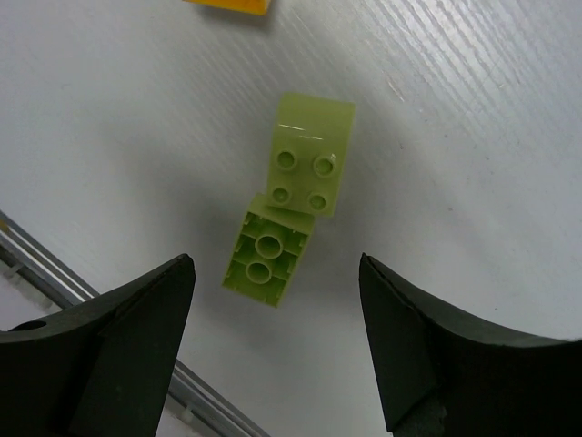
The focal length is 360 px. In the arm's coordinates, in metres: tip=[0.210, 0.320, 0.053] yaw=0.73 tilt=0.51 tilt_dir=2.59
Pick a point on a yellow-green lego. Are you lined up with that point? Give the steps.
Yellow-green lego: at (312, 131)
Where the gripper would land: (283, 245)
Error right in the image ≈ 0.012 m
Error up in the image ≈ 0.052 m
Image right, in the arm's axes = (cos(yaw), sin(yaw)) = (cos(0.73), sin(0.73)) = (0.745, 0.667)
Image up, in the arm's axes = (-sin(yaw), cos(yaw)) = (-0.667, 0.745)
Move = error right × image right + error up × image up = 0.012 × (0.745, 0.667) + 0.052 × (-0.667, 0.745) = (-0.026, 0.047) m
Target = tip + move = (0.210, 0.320) + (-0.026, 0.047) = (0.184, 0.367) m
Length of the move = √((-0.026)² + 0.047²) = 0.054 m
Lined up (within 0.02 m)? 0.054 ≥ 0.02, so no
